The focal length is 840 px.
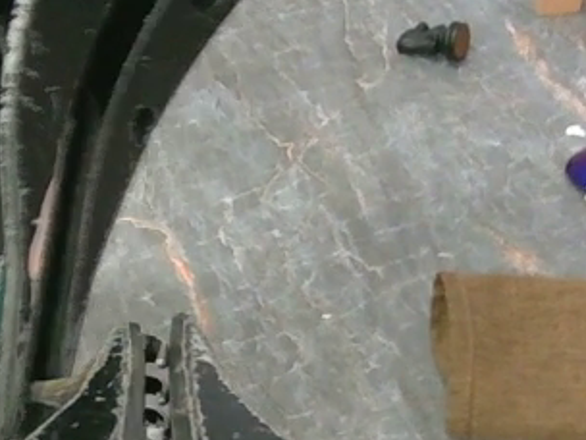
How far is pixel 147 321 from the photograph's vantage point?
0.451 meters

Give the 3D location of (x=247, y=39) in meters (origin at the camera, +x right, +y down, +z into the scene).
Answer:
(-0.033, -0.125, 0.584)

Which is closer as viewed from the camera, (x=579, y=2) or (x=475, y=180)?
(x=475, y=180)

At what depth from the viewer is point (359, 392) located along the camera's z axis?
415 mm

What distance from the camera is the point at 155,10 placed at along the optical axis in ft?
0.603

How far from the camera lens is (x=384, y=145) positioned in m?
0.513

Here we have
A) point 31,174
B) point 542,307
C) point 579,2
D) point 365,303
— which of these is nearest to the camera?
point 31,174

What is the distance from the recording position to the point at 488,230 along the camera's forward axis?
0.467 m

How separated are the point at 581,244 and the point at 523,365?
0.095m

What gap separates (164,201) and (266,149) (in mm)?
71

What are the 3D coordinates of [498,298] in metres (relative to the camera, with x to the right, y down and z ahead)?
(0.095, 0.037, 0.412)

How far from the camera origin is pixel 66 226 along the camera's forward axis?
184 mm

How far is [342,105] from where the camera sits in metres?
0.536

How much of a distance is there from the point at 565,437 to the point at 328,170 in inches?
7.98

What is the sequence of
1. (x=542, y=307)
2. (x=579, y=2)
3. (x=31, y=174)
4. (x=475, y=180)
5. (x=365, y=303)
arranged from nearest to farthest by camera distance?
(x=31, y=174) < (x=542, y=307) < (x=365, y=303) < (x=475, y=180) < (x=579, y=2)

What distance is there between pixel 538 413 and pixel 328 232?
0.502 feet

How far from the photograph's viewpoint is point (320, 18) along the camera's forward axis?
59.0 cm

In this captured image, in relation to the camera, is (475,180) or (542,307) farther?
(475,180)

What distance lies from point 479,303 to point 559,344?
3.9 centimetres

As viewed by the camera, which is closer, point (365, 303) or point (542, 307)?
point (542, 307)

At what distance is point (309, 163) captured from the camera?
0.510 meters

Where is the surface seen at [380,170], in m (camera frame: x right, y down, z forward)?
(0.049, -0.028, 0.500)

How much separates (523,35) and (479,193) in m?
0.133
